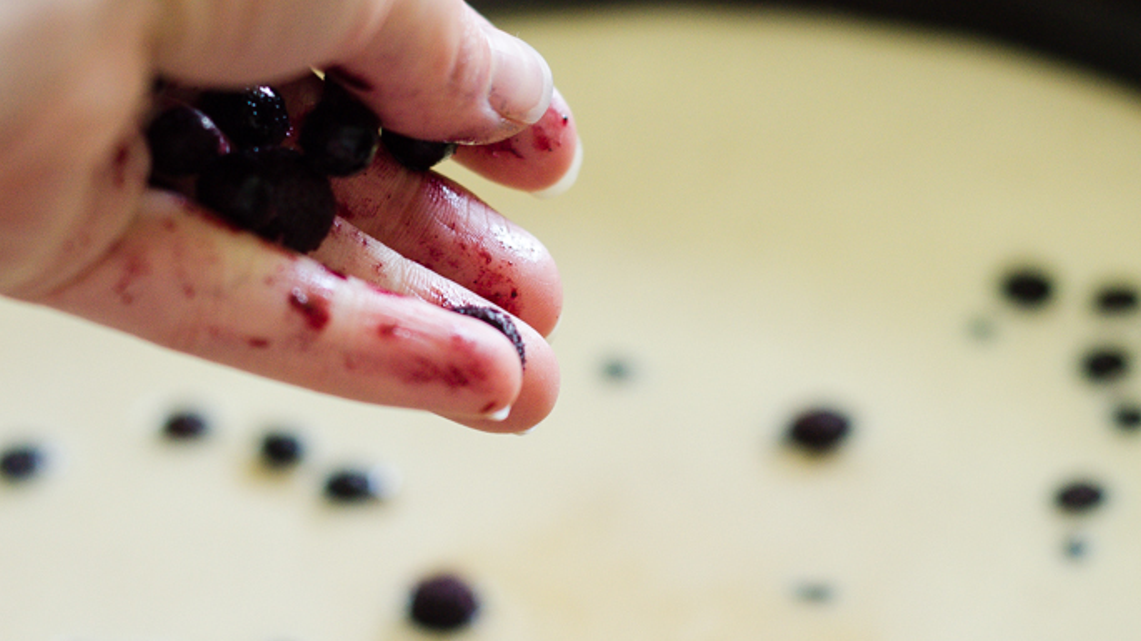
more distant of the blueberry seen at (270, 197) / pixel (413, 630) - pixel (413, 630)
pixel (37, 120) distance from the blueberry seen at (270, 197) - 36 millimeters
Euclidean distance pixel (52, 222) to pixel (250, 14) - 29 millimeters
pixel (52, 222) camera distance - 280 millimeters
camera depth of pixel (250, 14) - 280 millimeters
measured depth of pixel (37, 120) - 270 millimeters
